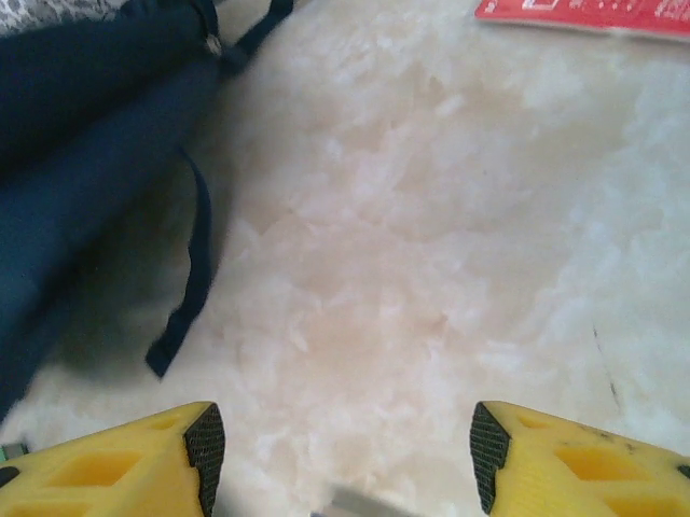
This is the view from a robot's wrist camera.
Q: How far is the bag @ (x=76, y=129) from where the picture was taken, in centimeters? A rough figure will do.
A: 22 centimeters
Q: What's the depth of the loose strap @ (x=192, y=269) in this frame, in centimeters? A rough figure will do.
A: 32 centimeters
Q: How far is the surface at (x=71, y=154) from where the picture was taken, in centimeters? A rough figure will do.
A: 22 centimeters
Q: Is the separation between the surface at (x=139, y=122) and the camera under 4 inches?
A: No
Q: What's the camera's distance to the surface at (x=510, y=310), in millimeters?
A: 204 millimeters
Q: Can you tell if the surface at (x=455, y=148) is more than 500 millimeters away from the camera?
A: No
